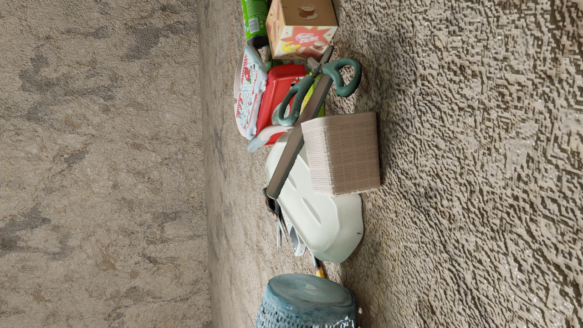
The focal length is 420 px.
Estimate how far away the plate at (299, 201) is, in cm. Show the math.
Edges: (265, 163), (358, 245)
True size across the line of sight ≈ 21.6 cm
Size in the image = √((358 − 265)² + (245 − 163)²) = 124 px
Distance from the camera = focal length × true size ÷ size in the image = 420 × 21.6 ÷ 124 = 73.2 cm
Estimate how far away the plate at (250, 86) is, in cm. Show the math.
Edges: (255, 49), (240, 132)
True size across the line of sight ≈ 21.2 cm
Size in the image = √((255 − 240)² + (132 − 49)²) = 84 px
Distance from the camera = focal length × true size ÷ size in the image = 420 × 21.2 ÷ 84 = 106.0 cm
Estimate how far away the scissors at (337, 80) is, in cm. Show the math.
Edges: (276, 114), (361, 70)
True size across the line of sight ≈ 14.9 cm
Size in the image = √((361 − 276)² + (114 − 70)²) = 96 px
Distance from the camera = focal length × true size ÷ size in the image = 420 × 14.9 ÷ 96 = 65.2 cm
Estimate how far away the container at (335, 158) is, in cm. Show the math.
Edges: (340, 114), (340, 196)
True size across the line of sight ≈ 11.8 cm
Size in the image = 196 − 114 = 82 px
Distance from the camera = focal length × true size ÷ size in the image = 420 × 11.8 ÷ 82 = 60.4 cm
